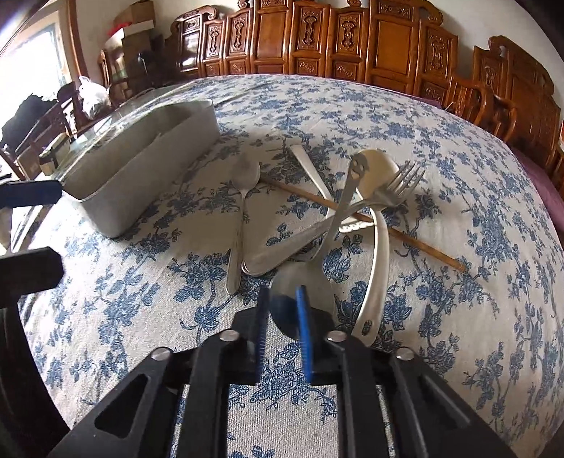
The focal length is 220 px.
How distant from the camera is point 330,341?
0.233 feet

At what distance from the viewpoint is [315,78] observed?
1.736 feet

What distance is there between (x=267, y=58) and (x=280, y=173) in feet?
4.336

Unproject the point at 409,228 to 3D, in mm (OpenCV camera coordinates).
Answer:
(109, -1, 168)

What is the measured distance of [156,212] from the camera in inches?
7.71

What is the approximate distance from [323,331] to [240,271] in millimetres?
85

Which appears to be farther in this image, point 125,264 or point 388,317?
point 125,264

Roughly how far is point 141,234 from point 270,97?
37.2 centimetres

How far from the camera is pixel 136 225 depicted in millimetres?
186

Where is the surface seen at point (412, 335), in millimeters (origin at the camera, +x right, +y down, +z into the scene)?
(83, 67, 112)

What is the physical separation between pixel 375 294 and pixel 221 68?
5.507 feet

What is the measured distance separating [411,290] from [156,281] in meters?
0.186

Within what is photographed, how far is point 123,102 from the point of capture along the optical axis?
118.7cm

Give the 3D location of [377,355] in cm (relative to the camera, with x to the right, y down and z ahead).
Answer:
(3.5, 4.6, 6.6)

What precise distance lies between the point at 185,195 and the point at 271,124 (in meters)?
0.176

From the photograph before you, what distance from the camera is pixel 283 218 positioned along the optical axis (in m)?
0.181

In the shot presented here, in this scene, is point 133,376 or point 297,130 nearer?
point 133,376

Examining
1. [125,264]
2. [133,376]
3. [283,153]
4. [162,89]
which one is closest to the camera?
[133,376]

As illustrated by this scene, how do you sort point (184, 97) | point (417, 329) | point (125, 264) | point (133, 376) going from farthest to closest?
point (184, 97)
point (125, 264)
point (417, 329)
point (133, 376)

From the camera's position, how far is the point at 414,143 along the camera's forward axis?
0.268 metres

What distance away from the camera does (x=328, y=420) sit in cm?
8.5

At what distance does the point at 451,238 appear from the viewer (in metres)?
0.158
